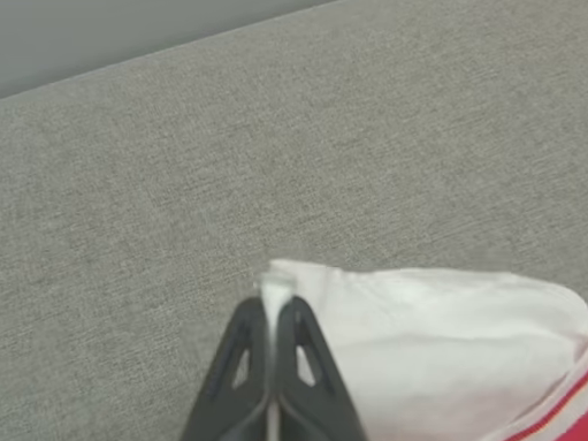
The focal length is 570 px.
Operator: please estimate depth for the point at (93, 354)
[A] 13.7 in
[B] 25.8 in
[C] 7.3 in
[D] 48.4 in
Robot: [C]
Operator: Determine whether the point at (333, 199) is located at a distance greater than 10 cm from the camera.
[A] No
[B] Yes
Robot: [B]
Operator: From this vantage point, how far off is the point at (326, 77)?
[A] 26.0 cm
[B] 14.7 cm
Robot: [A]
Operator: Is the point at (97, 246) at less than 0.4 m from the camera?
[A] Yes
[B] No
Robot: [A]
